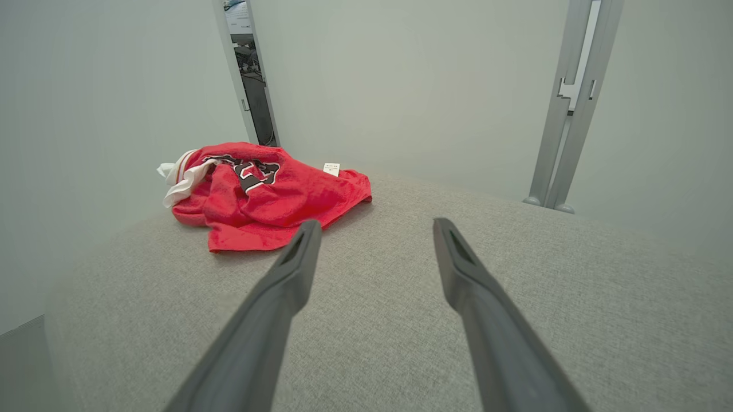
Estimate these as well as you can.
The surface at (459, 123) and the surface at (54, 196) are 967 mm apart.
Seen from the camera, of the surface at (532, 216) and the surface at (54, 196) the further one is the surface at (54, 196).
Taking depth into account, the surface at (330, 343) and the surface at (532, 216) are 302 mm apart.
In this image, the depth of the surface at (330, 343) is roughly 226 mm.
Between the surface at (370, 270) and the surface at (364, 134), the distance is 697 mm.
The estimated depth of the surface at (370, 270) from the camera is 289 mm.
